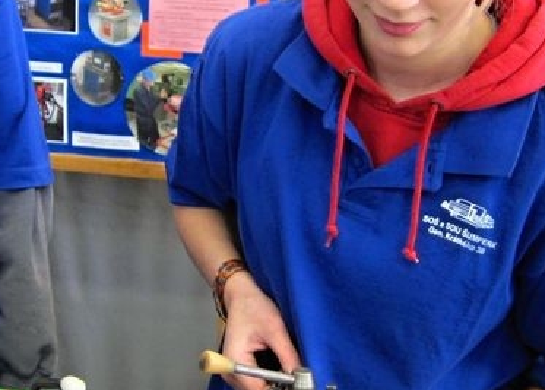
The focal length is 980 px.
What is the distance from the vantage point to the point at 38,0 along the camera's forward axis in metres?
2.41

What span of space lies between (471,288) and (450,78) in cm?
26

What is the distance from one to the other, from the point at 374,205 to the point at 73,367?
69.5 inches

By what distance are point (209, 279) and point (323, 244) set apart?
0.28 m

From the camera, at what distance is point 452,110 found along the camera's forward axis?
46.8 inches

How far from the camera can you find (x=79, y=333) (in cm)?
274

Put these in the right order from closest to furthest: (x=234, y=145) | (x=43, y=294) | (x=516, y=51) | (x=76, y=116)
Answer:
(x=516, y=51), (x=234, y=145), (x=43, y=294), (x=76, y=116)

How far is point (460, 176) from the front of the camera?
119cm

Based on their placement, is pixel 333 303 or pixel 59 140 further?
pixel 59 140

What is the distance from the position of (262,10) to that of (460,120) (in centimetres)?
37

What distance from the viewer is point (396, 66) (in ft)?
4.11

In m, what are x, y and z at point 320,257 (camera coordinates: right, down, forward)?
(0.06, 0.08, 1.26)

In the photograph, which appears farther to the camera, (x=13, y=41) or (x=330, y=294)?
(x=13, y=41)

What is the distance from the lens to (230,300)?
54.2 inches

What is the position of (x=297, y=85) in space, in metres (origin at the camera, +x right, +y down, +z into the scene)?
(0.03, -0.14, 1.27)

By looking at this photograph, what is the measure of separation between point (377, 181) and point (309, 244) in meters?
0.12

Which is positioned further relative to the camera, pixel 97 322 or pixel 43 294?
pixel 97 322

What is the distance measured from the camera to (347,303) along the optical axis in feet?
4.12

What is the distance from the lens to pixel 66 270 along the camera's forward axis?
2.69 metres

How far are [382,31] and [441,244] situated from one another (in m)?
0.27

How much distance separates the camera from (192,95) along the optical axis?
1423mm

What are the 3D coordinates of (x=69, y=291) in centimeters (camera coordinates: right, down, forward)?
(-56, 26, 270)

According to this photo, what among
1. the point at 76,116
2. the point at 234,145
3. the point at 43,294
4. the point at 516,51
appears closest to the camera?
the point at 516,51
